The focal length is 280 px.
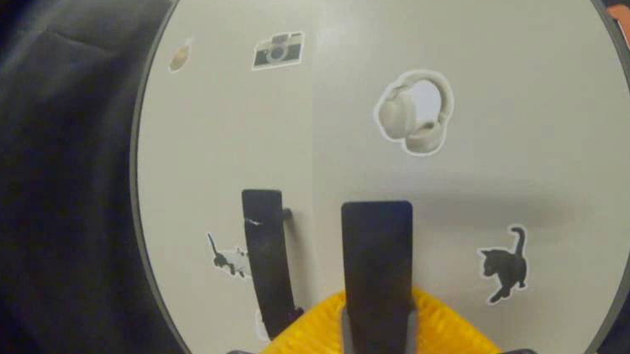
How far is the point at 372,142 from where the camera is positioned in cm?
16.5

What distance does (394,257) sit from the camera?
117 mm

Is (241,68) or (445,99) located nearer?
(445,99)

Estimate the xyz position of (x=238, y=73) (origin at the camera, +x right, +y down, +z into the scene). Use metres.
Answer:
(-0.074, -0.104, 0.222)

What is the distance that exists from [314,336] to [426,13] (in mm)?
232

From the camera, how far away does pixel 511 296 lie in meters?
0.133

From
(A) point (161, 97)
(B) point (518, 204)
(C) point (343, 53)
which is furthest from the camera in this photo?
(A) point (161, 97)

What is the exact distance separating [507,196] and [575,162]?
0.060m

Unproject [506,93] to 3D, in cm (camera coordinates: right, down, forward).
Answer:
(11.8, -6.3, 13.1)

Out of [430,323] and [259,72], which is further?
[259,72]

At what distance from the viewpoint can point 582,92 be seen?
0.345 feet

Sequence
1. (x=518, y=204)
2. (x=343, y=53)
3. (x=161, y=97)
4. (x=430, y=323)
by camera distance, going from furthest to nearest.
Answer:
(x=161, y=97)
(x=343, y=53)
(x=518, y=204)
(x=430, y=323)

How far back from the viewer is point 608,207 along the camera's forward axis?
0.323 ft

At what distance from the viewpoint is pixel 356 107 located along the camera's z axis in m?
0.169

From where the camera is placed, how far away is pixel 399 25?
157mm

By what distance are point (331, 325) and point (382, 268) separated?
0.039 metres

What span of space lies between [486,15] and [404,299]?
22.0cm

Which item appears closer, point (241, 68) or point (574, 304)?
point (574, 304)

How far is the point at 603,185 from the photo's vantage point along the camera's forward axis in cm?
10.1

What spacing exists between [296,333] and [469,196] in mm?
131

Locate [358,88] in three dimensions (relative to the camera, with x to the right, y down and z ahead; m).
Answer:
(0.026, -0.067, 0.168)

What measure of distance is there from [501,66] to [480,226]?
0.405 feet

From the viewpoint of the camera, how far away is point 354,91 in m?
0.169
